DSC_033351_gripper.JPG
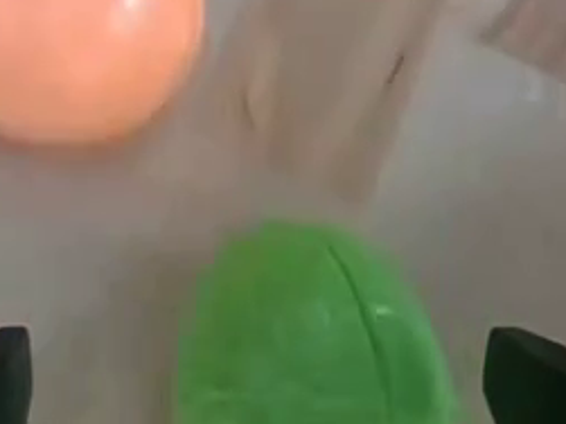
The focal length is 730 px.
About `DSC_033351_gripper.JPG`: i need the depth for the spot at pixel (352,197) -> about 16.5cm
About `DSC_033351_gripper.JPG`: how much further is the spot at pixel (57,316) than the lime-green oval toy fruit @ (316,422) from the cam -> about 3.2cm
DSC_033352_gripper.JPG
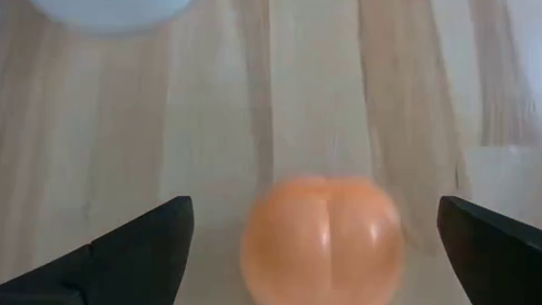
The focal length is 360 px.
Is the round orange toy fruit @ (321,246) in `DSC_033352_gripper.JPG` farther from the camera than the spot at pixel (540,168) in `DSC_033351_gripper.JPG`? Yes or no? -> no
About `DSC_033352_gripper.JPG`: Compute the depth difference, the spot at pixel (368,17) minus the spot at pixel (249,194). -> about 3.2cm
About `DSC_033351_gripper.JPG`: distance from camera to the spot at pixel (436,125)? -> about 17.2cm
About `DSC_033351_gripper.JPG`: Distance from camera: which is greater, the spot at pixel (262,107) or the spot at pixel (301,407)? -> the spot at pixel (262,107)
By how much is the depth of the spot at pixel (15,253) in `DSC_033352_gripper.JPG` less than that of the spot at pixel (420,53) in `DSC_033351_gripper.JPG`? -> 3.7cm
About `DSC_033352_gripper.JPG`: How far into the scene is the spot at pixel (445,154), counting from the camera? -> about 15.9cm
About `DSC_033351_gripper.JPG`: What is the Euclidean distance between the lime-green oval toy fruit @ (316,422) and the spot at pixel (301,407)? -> about 0.3cm
